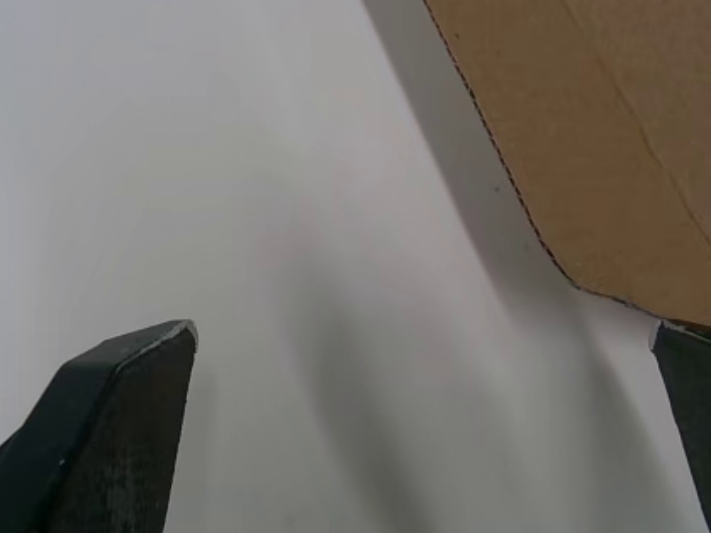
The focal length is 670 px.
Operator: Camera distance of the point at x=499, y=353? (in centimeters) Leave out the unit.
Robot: 12.7
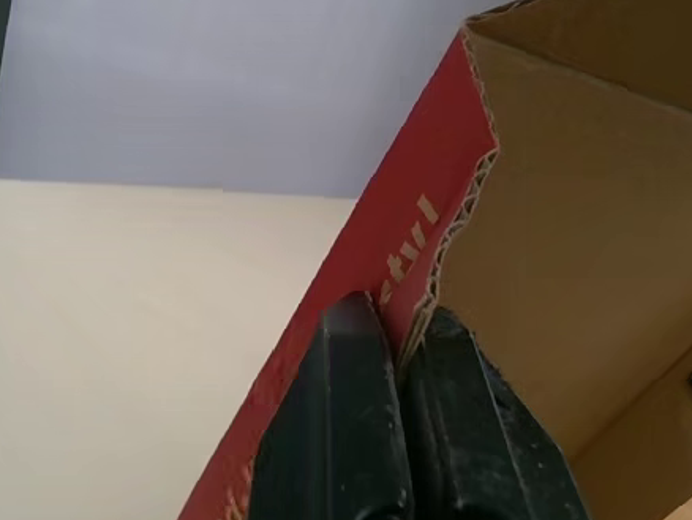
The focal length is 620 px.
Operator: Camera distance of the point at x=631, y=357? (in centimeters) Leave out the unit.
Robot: 23.4
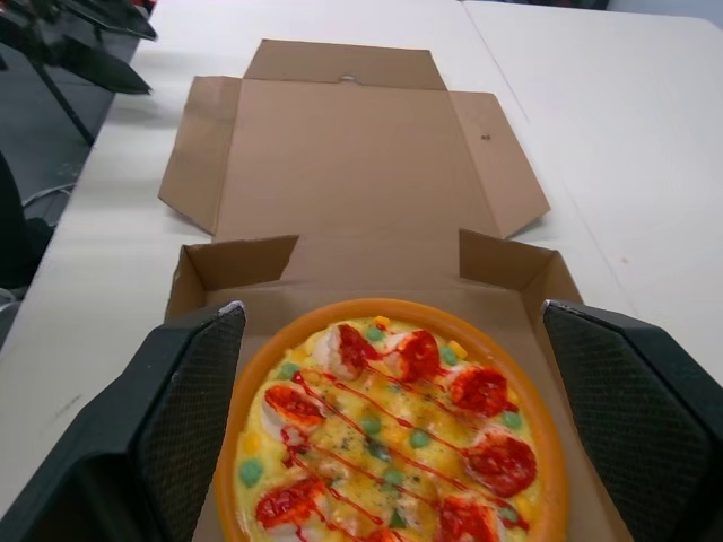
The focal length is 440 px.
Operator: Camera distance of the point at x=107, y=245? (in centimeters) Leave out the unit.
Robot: 29.7
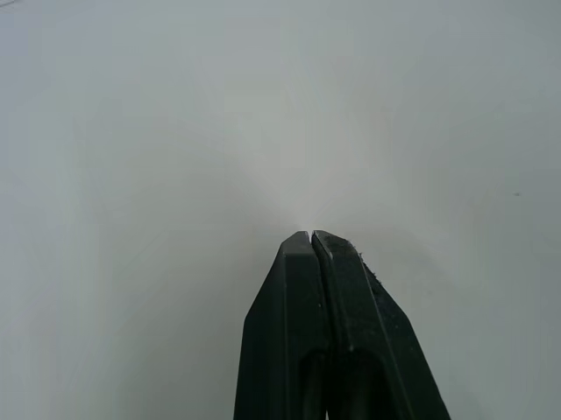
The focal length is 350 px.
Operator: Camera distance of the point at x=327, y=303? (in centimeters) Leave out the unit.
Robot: 6.4
